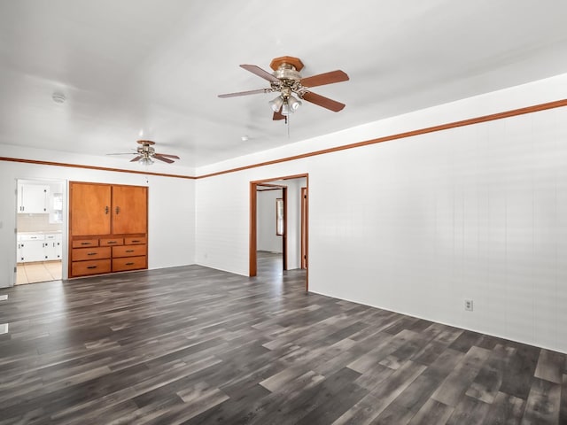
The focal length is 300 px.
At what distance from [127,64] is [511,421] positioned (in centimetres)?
415

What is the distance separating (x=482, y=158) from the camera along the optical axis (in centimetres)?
354

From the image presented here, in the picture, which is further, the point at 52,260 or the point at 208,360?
the point at 52,260

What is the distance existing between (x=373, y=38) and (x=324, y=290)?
3.91 meters

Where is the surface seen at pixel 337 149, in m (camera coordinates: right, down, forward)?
(0.89, -1.05, 5.07)

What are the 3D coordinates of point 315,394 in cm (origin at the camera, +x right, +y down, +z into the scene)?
(24, 137, 230)

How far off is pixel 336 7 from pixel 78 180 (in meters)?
6.88

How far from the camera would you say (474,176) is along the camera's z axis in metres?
3.59

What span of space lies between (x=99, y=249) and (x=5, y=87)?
4.53m

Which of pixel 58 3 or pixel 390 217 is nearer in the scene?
pixel 58 3

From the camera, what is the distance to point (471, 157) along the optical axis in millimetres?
3617

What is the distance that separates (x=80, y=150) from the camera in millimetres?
6449

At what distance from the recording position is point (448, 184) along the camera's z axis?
149 inches

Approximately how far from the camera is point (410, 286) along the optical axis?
13.5 ft

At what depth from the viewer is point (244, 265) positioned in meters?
6.98

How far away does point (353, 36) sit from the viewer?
7.88 feet

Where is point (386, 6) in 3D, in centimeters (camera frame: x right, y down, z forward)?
(70, -139, 206)

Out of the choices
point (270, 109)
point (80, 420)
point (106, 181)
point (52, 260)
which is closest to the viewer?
point (80, 420)

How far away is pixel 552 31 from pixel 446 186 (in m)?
1.82

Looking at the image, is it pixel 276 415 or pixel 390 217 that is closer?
pixel 276 415

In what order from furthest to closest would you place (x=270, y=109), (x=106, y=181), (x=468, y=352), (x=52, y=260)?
(x=52, y=260), (x=106, y=181), (x=270, y=109), (x=468, y=352)

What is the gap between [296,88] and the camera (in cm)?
286

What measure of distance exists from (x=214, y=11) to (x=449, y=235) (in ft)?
11.4
